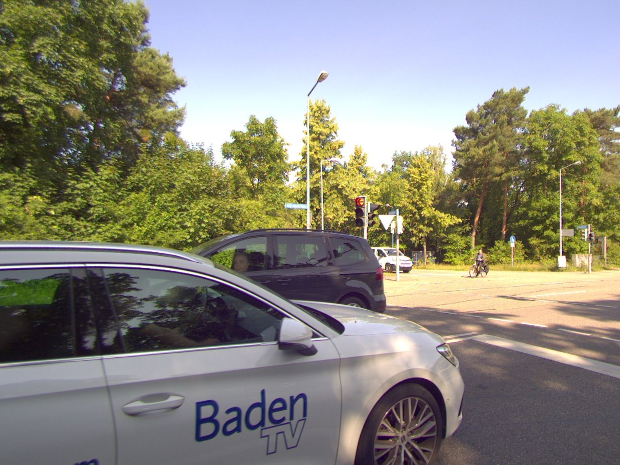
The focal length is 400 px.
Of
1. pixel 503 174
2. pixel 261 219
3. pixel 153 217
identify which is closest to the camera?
pixel 153 217

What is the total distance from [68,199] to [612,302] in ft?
63.7

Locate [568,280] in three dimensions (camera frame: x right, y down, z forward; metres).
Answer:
(11.67, 2.08, 17.10)

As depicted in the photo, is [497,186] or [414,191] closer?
[414,191]

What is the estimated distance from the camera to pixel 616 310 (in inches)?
326

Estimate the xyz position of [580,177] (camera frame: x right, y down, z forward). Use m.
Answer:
(29.60, -5.76, 41.51)

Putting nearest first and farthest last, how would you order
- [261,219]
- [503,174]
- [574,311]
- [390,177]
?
[574,311] < [261,219] < [503,174] < [390,177]

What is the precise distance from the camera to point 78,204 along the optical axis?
17835 millimetres

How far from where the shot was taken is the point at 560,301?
10161 mm

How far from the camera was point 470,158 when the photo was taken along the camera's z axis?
3660 centimetres

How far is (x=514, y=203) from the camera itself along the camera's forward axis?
43.3 metres

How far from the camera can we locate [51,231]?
15.4 metres

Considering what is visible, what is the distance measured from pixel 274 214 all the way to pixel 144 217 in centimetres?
1107

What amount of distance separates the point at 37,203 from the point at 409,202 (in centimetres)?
3023

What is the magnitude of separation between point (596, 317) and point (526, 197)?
40814 millimetres

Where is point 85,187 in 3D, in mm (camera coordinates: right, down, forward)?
(-8348, -1608, 15312)

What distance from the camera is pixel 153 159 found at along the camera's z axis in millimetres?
17798

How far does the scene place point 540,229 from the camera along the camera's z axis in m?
37.0

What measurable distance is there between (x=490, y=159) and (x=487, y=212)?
8.43m

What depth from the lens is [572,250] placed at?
3282 cm

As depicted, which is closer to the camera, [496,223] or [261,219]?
[261,219]

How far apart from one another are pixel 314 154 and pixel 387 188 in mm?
21436

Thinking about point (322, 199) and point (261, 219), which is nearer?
point (261, 219)
